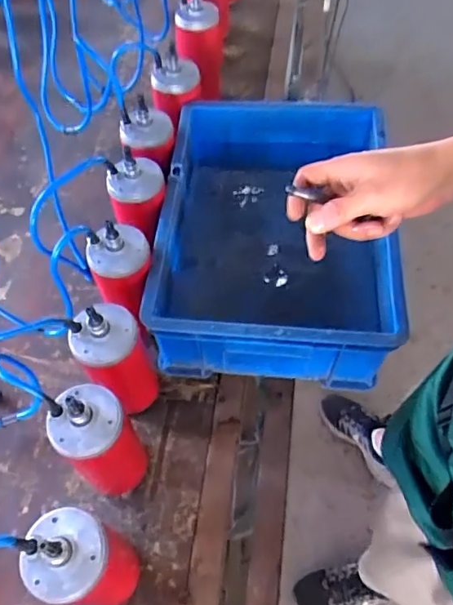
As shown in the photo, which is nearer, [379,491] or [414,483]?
[414,483]

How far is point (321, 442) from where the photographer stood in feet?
4.584

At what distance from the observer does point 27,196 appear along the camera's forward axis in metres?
0.872

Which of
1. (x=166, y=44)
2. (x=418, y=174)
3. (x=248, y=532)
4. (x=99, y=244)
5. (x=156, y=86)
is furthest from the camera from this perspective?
(x=248, y=532)

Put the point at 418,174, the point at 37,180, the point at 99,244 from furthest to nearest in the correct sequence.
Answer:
1. the point at 37,180
2. the point at 99,244
3. the point at 418,174

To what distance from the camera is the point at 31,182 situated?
0.886 metres

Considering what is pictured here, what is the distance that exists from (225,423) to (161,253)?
0.760 feet

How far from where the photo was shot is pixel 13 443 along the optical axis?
0.653 metres

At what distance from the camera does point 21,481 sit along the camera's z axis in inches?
24.62

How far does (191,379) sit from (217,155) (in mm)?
371

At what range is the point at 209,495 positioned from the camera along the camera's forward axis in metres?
0.605

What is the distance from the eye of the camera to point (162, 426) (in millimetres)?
658

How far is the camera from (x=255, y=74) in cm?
103.1

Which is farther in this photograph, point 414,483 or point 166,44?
point 166,44

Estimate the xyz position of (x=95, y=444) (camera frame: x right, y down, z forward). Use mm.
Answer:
(-126, 136, 475)

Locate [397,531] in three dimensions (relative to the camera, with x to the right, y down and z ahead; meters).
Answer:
(0.188, 0.252, 0.569)

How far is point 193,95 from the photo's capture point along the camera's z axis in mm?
780

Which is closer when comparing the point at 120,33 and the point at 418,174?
the point at 418,174

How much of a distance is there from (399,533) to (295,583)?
80.0 cm

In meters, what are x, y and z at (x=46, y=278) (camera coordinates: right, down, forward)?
(-0.289, -0.039, 0.788)

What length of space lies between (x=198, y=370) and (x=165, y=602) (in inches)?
10.75

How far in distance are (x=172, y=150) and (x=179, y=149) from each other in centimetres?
1.0

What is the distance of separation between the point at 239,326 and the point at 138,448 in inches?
8.27
